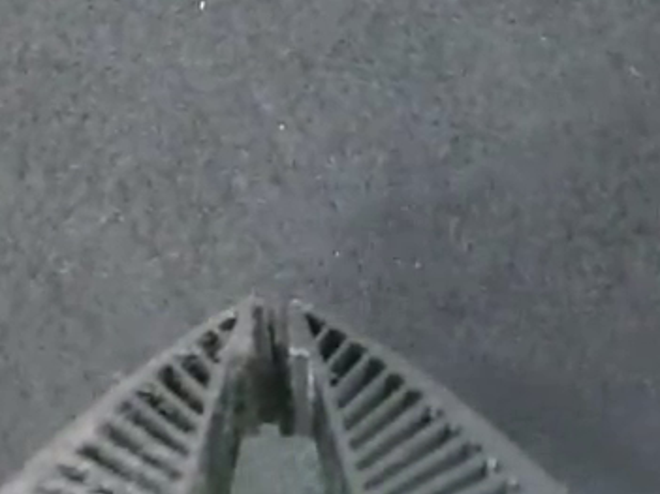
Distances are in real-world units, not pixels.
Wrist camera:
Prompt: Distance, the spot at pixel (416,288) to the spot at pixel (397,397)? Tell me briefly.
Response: Estimated: 6.0 centimeters.

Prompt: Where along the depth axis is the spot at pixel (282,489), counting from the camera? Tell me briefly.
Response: The spot at pixel (282,489) sits about 16.0 centimeters away.

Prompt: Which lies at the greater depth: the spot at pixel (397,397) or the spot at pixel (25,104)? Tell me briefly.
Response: The more distant is the spot at pixel (25,104).

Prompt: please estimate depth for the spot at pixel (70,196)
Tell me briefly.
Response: Its depth is about 17.0 centimeters.

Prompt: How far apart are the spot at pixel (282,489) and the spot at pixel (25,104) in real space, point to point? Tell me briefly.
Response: Roughly 9.2 centimeters in a straight line.

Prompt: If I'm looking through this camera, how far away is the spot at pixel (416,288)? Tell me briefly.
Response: About 16.4 centimeters from the camera.

